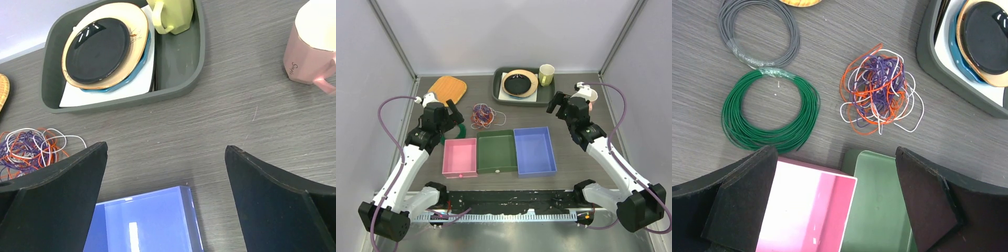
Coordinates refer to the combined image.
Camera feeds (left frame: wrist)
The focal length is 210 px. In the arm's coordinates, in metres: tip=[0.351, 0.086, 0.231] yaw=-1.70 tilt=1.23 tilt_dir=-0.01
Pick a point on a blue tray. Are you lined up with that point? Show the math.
Blue tray: pixel (147, 220)
Spot straight below the gripper: (207, 177)
Error right in the image ≈ -0.104 m
Error up in the image ≈ -0.069 m
Image right, in the arm's axes = (cos(yaw), sin(yaw)) = (cos(-1.70), sin(-1.70)) = (-0.129, -0.992)
Image up, in the arm's axes = (-sin(yaw), cos(yaw)) = (0.992, -0.129)
Move = error right × image right + error up × image up = -0.104 × (-0.129, -0.992) + (-0.069) × (0.992, -0.129) = (-0.055, 0.112) m
Goal = tip + move = (0.351, 0.086) + (-0.055, 0.112) = (0.296, 0.198) m
Length of the move = √((-0.055)² + 0.112²) = 0.125 m
Lined up (within 0.02 m)? 0.125 ≥ 0.02, so no
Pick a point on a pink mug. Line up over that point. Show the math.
Pink mug: pixel (312, 44)
Spot straight below the gripper: (207, 177)
Error right in the image ≈ 0.148 m
Error up in the image ≈ 0.139 m
Image right, in the arm's axes = (cos(yaw), sin(yaw)) = (cos(-1.70), sin(-1.70)) = (-0.129, -0.992)
Image up, in the arm's axes = (-sin(yaw), cos(yaw)) = (0.992, -0.129)
Move = error right × image right + error up × image up = 0.148 × (-0.129, -0.992) + 0.139 × (0.992, -0.129) = (0.119, -0.165) m
Goal = tip + move = (0.351, 0.086) + (0.119, -0.165) = (0.470, -0.079) m
Length of the move = √(0.119² + (-0.165)²) = 0.203 m
Lined up before the move (within 0.02 m)? 0.203 ≥ 0.02, so no
